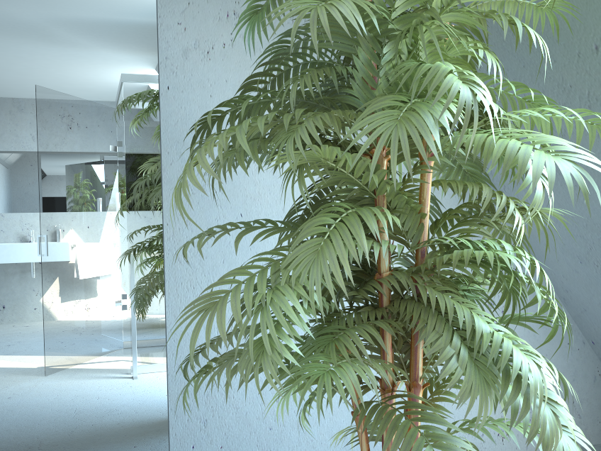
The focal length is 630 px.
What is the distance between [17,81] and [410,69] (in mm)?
1588

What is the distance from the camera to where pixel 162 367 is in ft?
7.45

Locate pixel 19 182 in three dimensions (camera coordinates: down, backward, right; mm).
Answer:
(-145, -2121, -955)

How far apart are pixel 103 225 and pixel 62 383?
57 centimetres

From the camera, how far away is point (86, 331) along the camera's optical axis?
2.19 m

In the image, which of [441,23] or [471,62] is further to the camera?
[471,62]

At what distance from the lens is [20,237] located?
6.96 ft

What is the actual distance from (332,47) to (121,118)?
3.58 ft

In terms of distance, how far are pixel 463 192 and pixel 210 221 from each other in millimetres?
1119

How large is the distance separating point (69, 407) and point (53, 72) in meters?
1.16

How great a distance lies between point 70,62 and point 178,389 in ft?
4.00

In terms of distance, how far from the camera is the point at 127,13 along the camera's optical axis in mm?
2238

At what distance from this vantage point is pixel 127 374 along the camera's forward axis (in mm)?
2232

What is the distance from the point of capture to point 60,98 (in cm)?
216

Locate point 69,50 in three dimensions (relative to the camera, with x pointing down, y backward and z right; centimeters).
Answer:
(-60, -217, -80)

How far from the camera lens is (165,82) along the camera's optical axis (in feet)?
7.43

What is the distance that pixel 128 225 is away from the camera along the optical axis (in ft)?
7.33

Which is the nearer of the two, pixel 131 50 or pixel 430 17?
pixel 430 17

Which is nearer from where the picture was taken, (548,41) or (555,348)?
(548,41)

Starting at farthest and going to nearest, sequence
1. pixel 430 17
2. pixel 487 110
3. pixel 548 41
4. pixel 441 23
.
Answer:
pixel 548 41, pixel 430 17, pixel 441 23, pixel 487 110

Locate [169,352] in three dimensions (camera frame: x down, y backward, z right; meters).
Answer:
(0.46, -2.26, -0.48)

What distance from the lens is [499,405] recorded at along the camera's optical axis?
2.72m

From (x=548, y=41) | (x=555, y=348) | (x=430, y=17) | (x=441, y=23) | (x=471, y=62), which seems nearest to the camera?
(x=441, y=23)
